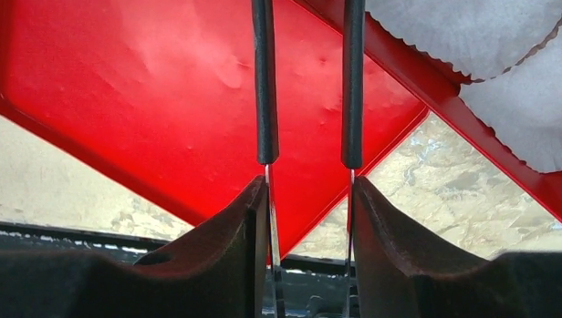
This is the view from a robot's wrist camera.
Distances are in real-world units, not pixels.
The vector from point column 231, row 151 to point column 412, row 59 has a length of 14.4cm.
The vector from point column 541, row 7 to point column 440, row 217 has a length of 15.8cm.
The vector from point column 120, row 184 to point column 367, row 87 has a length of 20.7cm.
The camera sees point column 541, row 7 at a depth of 16.9cm.
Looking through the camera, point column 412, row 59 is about 18.5cm away.
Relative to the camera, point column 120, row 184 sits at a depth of 32.1cm.
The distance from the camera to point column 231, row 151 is 28.2cm.
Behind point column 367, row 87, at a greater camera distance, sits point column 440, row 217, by 5.2cm.
